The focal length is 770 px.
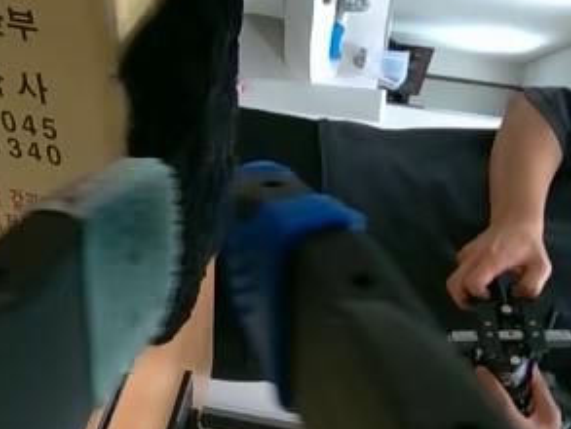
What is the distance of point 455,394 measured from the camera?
0.240 ft

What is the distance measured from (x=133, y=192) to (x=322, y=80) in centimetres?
217.7

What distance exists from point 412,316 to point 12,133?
0.406 feet

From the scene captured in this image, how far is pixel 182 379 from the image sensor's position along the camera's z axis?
0.839 metres

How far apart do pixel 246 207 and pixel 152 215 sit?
14 millimetres

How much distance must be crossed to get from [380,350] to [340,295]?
0.011 metres

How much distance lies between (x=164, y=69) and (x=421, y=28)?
2.814 m

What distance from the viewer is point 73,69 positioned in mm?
160

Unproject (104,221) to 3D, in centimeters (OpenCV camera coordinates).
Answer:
(-2.4, 0.1, 10.1)

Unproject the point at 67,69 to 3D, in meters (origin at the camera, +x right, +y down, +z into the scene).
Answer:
(-0.047, -0.031, 0.161)

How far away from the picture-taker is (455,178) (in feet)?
3.049

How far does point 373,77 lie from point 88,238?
2.306 metres

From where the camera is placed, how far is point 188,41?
0.174 m

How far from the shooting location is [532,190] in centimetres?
84.9

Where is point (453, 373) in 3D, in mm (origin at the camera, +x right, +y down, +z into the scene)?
(16, 16, 76)

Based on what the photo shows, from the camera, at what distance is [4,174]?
0.187 meters

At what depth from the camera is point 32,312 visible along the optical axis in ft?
0.278

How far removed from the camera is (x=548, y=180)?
2.858 feet
